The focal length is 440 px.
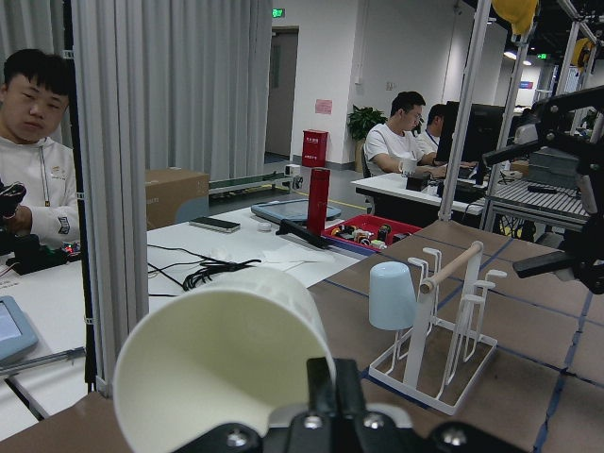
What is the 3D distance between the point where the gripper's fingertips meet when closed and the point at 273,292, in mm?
42

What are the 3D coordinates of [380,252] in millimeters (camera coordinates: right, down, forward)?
(204, 64, 1165)

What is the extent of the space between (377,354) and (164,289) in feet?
1.814

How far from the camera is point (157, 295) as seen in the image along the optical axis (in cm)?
100.1

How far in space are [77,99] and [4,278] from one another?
77.4 centimetres

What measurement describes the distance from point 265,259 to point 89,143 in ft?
2.693

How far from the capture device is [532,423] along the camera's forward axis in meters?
0.590

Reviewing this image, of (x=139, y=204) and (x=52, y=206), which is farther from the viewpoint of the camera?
(x=52, y=206)

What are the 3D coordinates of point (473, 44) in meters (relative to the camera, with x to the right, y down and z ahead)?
(0.505, -0.549, 1.308)

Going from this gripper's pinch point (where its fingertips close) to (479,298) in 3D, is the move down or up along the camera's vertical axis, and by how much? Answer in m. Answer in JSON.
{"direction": "down", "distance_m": 0.035}

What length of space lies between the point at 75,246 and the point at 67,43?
0.871m

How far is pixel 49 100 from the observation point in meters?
1.354

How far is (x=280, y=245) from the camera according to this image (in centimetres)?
136.2

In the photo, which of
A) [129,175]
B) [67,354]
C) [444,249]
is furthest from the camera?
[444,249]

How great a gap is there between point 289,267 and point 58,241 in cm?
68.9

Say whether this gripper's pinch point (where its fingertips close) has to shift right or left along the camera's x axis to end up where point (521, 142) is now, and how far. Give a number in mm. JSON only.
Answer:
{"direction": "right", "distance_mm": 145}

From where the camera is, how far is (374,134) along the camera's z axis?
2903 mm

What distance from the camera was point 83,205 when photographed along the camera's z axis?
1.611 feet

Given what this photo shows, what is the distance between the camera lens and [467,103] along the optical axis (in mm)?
1357

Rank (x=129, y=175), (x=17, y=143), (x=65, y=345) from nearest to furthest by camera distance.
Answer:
1. (x=129, y=175)
2. (x=65, y=345)
3. (x=17, y=143)

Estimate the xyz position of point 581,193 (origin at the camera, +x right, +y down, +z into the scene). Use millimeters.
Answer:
(206, -26, 324)

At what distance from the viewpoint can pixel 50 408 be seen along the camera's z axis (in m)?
0.646

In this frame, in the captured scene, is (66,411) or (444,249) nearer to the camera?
(66,411)

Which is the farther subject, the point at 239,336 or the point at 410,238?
the point at 410,238

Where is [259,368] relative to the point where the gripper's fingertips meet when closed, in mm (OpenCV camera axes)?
(-35, 12, 56)

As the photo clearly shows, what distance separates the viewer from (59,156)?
1.495 metres

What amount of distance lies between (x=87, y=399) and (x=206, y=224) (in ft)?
3.127
